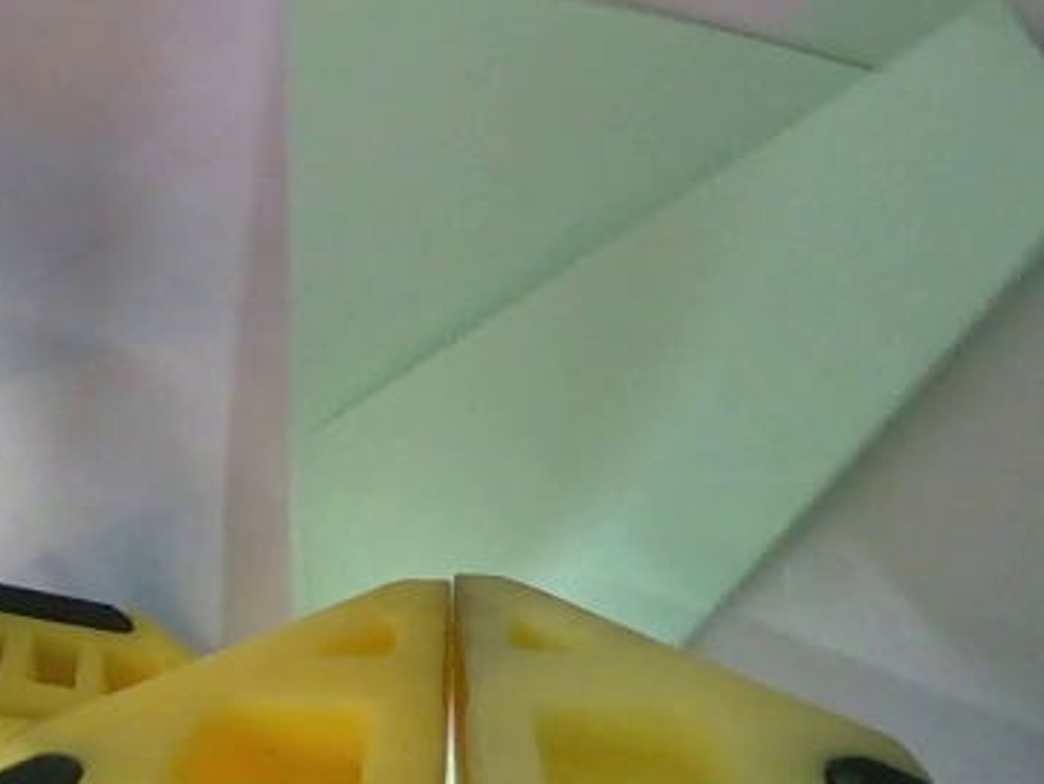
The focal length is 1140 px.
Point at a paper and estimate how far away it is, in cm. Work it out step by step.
Location: (631, 264)
Edge pixels: (698, 28), (707, 612)
Span in the image = √((707 − 698)² + (612 − 28)²) = 584 px
Actual span ≈ 5.5 cm
Distance from the camera = focal length × actual span ÷ span in the image = 1140 × 5.5 ÷ 584 = 10.7 cm
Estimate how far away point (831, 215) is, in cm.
9.1
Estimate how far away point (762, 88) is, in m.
0.09
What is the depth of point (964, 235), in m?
0.08
